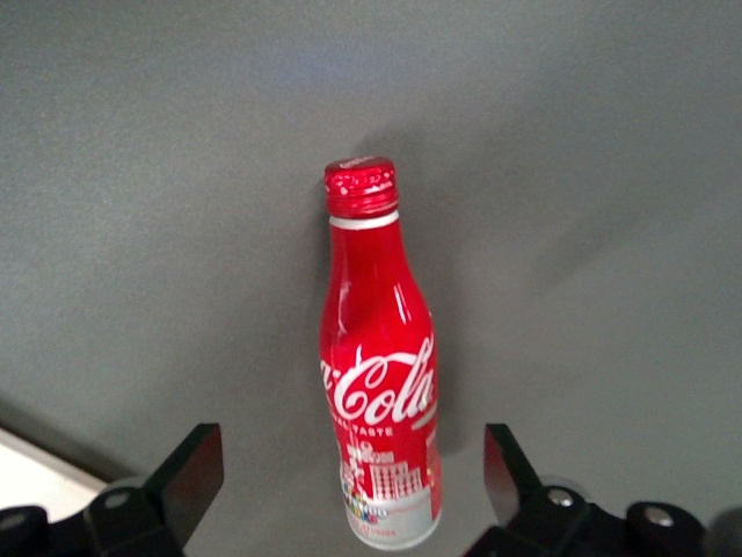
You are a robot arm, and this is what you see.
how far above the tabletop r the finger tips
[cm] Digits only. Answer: 6.9
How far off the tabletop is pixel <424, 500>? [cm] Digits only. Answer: 4.9
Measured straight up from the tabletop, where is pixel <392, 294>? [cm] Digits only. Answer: 4.4
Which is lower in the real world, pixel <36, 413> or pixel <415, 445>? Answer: pixel <36, 413>
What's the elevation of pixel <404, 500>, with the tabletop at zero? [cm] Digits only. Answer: 5.2
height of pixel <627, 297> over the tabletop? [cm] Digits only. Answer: 0.0
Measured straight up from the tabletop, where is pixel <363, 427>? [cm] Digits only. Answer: 5.2
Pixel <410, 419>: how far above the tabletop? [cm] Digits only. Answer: 5.2
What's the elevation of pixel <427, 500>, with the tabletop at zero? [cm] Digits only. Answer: 4.7
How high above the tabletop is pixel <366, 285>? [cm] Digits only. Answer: 4.3
